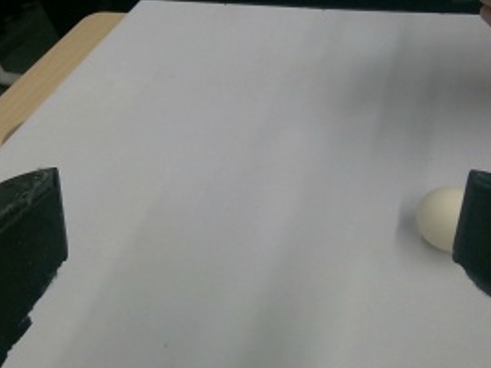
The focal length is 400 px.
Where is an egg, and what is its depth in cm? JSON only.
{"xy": [440, 218], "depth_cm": 23.8}
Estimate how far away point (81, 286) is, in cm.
27.4
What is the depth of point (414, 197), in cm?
28.1
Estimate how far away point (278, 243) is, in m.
0.273
